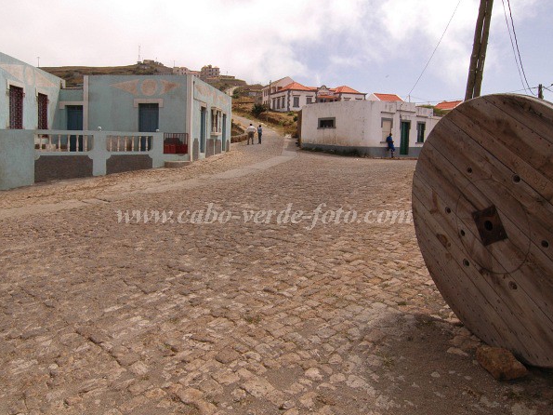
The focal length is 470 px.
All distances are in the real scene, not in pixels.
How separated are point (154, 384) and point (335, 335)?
1.53m

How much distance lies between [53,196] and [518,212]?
520 inches

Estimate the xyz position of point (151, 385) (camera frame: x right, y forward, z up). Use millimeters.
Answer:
(-912, 3354, -1302)

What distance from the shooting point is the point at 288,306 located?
4.58 metres

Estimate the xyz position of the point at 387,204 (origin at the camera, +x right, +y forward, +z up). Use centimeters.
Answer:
(209, 888, 6)

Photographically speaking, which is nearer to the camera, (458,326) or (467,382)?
(467,382)

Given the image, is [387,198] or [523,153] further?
[387,198]

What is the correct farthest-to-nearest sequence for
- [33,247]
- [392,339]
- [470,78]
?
1. [470,78]
2. [33,247]
3. [392,339]

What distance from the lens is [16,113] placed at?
18267mm

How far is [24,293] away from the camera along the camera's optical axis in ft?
17.9

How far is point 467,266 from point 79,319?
3.65 m

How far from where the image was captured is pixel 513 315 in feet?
10.3

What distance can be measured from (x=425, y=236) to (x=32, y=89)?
65.2ft

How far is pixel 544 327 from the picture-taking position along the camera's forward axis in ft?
9.62

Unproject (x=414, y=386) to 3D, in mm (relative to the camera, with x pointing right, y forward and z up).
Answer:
(935, 3151, -1211)

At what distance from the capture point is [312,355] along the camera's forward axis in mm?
3657

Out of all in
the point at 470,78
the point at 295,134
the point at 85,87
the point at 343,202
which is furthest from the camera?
the point at 295,134

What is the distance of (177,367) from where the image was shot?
3.59 m

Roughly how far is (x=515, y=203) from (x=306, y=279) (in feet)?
8.68

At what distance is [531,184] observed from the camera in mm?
2992

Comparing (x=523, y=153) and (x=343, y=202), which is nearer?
(x=523, y=153)

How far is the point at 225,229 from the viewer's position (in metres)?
7.80

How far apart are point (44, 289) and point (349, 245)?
399 cm
